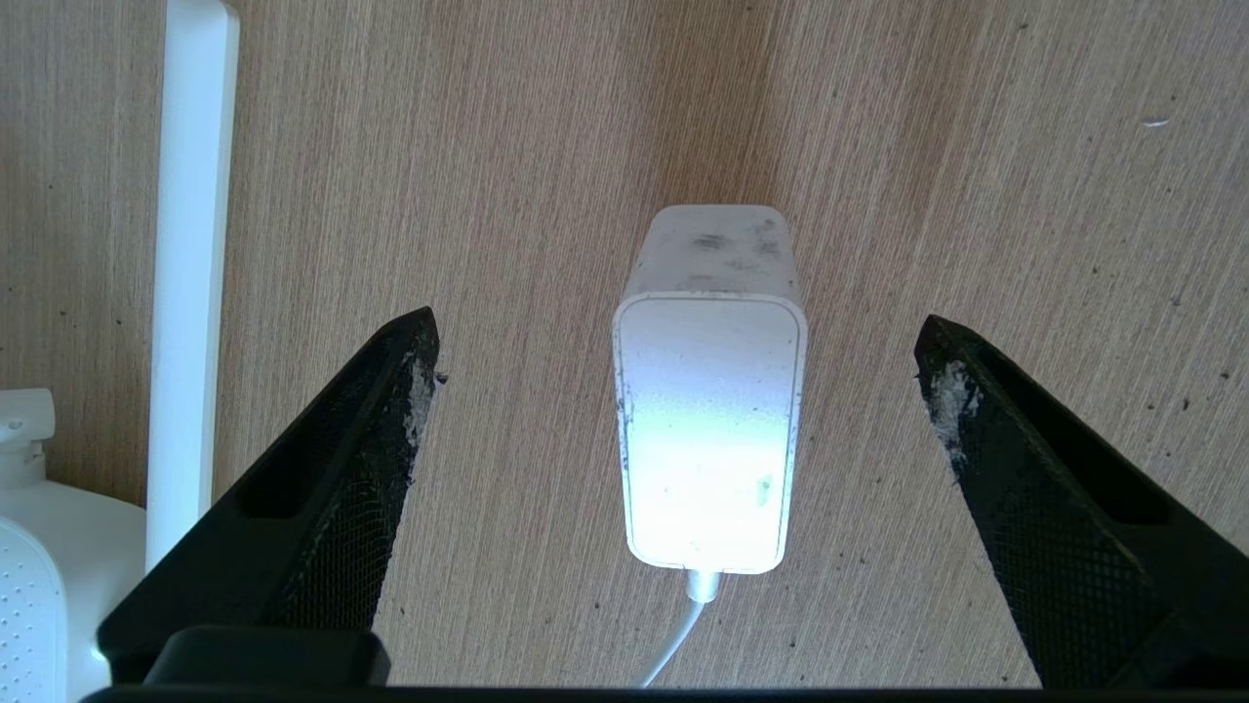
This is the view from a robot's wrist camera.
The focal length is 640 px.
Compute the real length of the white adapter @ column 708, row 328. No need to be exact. It's about 3 in long.
